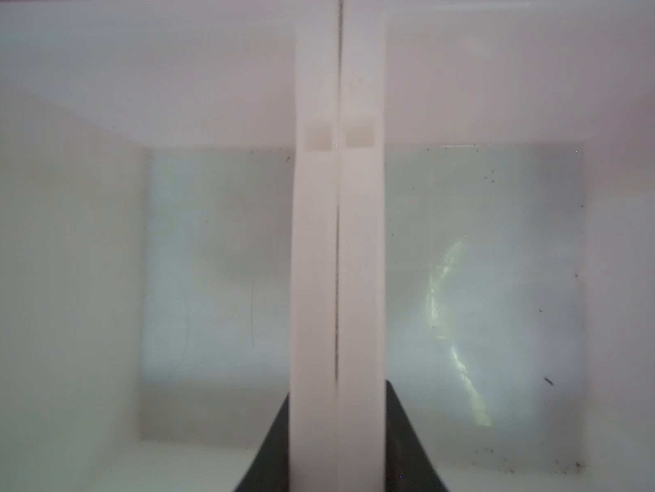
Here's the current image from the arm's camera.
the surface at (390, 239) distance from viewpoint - 5 in
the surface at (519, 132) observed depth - 5 in
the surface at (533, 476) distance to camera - 5 in
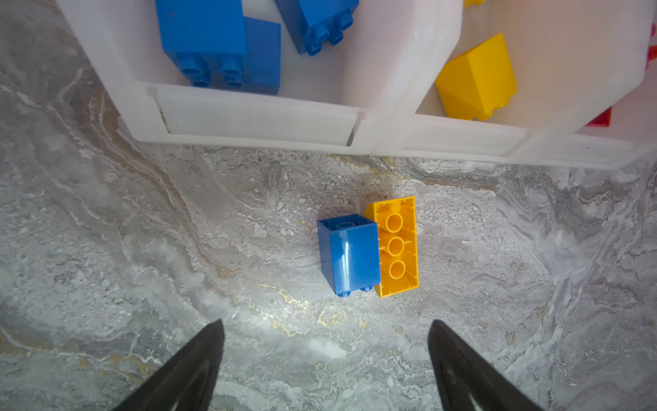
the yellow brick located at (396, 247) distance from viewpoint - 6 in
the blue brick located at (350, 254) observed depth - 6 in
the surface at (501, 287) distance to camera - 9 in
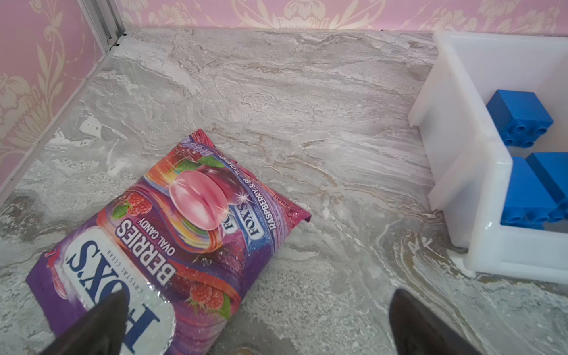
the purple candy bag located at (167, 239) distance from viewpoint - 7 in
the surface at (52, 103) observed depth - 13 in
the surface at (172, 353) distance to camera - 6 in
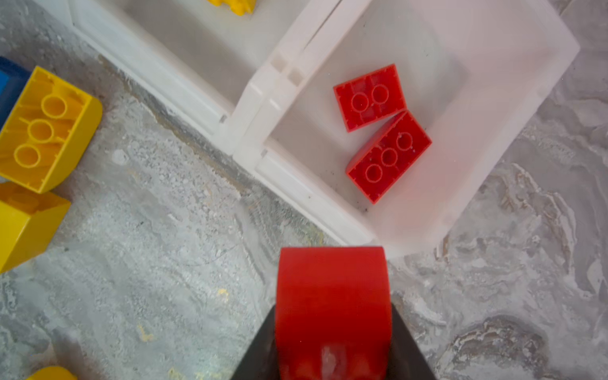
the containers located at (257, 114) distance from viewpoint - 5 in
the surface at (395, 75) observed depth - 7 in
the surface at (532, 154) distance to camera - 9 in
